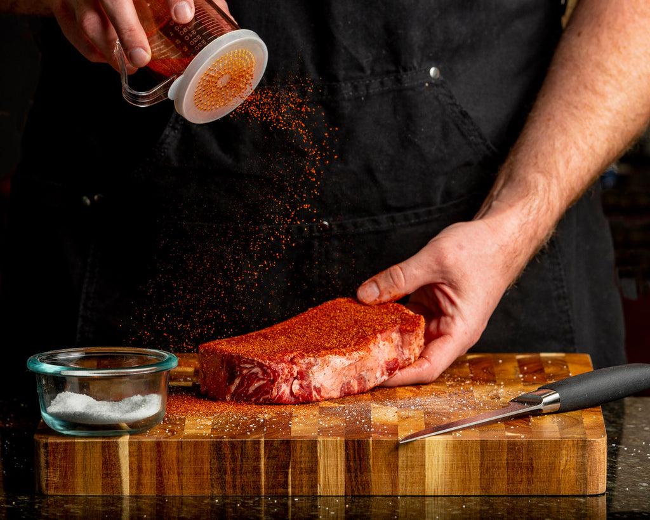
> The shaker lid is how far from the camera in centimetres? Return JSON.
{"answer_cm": 88.8}
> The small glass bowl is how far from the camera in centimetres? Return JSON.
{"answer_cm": 86.3}
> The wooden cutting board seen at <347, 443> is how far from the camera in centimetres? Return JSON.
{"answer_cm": 86.2}
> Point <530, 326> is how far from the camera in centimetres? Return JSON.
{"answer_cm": 117.0}
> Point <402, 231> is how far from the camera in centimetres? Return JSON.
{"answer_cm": 112.6}
